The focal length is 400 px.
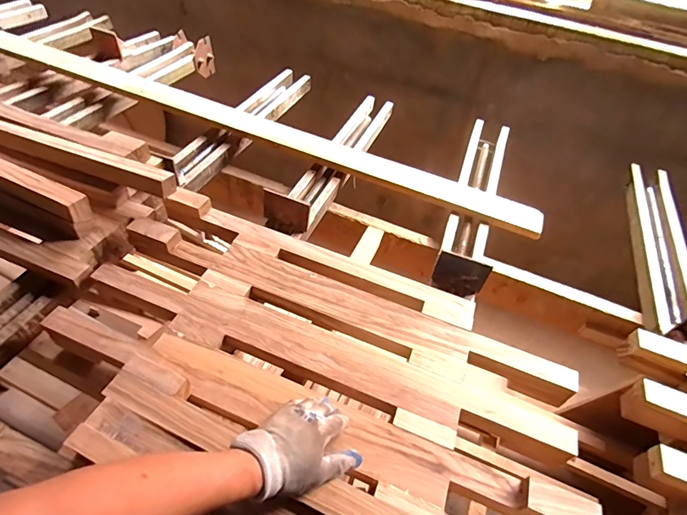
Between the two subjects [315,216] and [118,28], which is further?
[118,28]

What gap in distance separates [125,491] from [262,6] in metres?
1.95

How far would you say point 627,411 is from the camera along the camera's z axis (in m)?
0.76

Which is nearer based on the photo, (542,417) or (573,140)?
(542,417)

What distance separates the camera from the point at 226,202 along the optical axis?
132.6cm

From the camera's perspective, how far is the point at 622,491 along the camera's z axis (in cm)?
121.8

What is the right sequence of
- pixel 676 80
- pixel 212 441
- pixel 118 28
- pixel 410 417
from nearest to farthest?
1. pixel 212 441
2. pixel 410 417
3. pixel 676 80
4. pixel 118 28

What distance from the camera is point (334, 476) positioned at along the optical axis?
52.7cm

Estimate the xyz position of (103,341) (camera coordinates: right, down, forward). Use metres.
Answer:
(-0.428, 0.150, 0.709)

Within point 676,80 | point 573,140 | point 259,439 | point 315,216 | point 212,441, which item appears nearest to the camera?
point 259,439

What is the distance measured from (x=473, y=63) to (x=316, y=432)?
1.59 meters

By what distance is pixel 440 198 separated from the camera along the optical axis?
1180 millimetres

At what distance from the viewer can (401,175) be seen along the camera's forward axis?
1.24m

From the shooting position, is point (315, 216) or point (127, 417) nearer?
point (127, 417)

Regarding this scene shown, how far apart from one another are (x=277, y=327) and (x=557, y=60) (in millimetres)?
1512

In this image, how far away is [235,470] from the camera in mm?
436

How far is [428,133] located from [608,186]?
83.7cm

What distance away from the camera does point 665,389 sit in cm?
74.0

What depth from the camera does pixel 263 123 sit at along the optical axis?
4.760 feet

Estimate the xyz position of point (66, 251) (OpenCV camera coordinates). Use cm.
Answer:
(-59.0, -1.4, 84.8)

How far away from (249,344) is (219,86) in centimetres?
174.7

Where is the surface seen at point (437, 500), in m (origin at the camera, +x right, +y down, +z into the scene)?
(0.138, 0.355, 0.582)

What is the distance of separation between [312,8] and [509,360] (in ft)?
5.37
